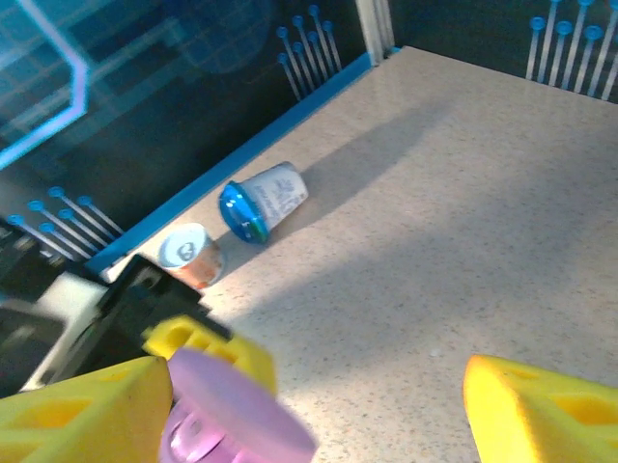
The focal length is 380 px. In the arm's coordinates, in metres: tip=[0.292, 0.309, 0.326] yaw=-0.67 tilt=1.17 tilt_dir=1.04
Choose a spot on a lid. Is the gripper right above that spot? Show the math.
Lid: at (232, 415)
Going straight down, the gripper lands: below the picture
Error right in the picture ≈ -0.029 m
Error up in the picture ≈ -0.004 m
Picture right, in the arm's axes = (cos(yaw), sin(yaw)) = (cos(-0.67), sin(-0.67)) = (0.784, -0.621)
Picture up, in the arm's axes = (-sin(yaw), cos(yaw)) = (0.621, 0.784)
Move = error right · picture right + error up · picture up = -0.029 · (0.784, -0.621) + (-0.004) · (0.621, 0.784) = (-0.025, 0.015) m
New position = tip + move = (0.292, 0.309) + (-0.025, 0.015) = (0.267, 0.324) m
Distance to move = √((-0.025)² + 0.015²) = 0.029 m
Lined up (within 0.02 m)? 0.029 ≥ 0.02, so no
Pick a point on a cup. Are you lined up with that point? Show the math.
Cup: at (261, 203)
Going straight down, the gripper lands: below the picture
Error right in the picture ≈ -0.150 m
Error up in the picture ≈ 0.329 m
Picture right, in the arm's axes = (cos(yaw), sin(yaw)) = (cos(-0.67), sin(-0.67)) = (0.784, -0.621)
Picture up, in the arm's axes = (-sin(yaw), cos(yaw)) = (0.621, 0.784)
Move = error right · picture right + error up · picture up = -0.150 · (0.784, -0.621) + 0.329 · (0.621, 0.784) = (0.087, 0.351) m
New position = tip + move = (0.292, 0.309) + (0.087, 0.351) = (0.379, 0.660) m
Distance to move = √(0.087² + 0.351²) = 0.362 m
Lined up (within 0.02 m)? 0.362 ≥ 0.02, so no
